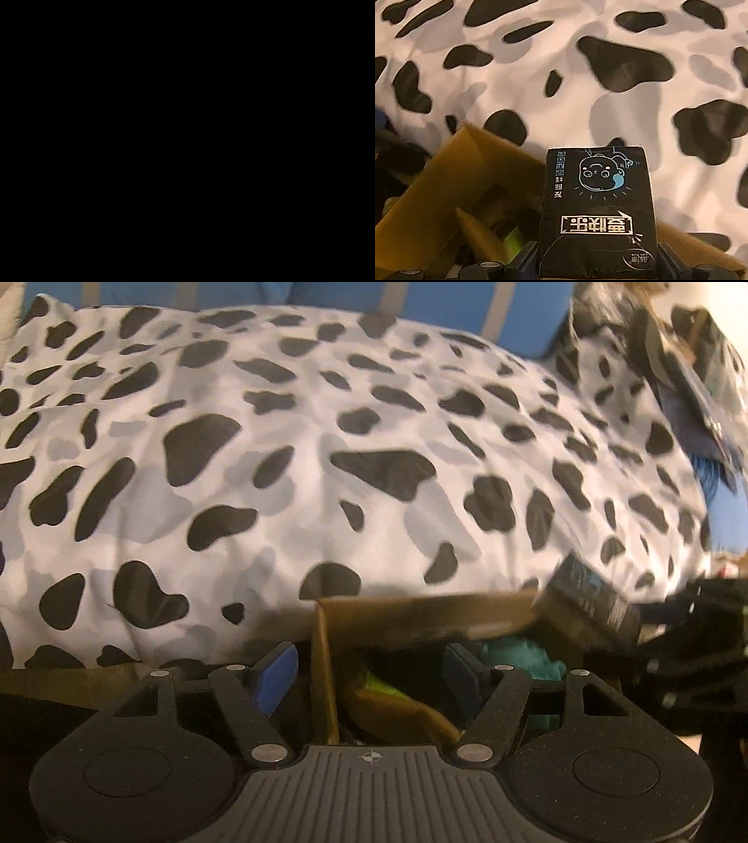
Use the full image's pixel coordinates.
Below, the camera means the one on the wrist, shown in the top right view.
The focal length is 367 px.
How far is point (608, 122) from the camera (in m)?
0.33
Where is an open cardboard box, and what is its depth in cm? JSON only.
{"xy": [427, 209], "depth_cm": 29.5}
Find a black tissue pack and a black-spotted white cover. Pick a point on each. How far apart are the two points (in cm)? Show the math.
Black tissue pack: pixel (598, 209), depth ≈ 13.9 cm
Black-spotted white cover: pixel (652, 43), depth ≈ 38.2 cm
Gap across the image ≈ 15.9 cm
Depth gap = 38.2 - 13.9 = 24.3 cm
Straight-line distance = √(gap across the image² + depth gap²) = √(15.9² + 24.3²) = 29.0 cm
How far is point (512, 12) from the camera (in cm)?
41.3
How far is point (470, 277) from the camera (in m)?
0.09
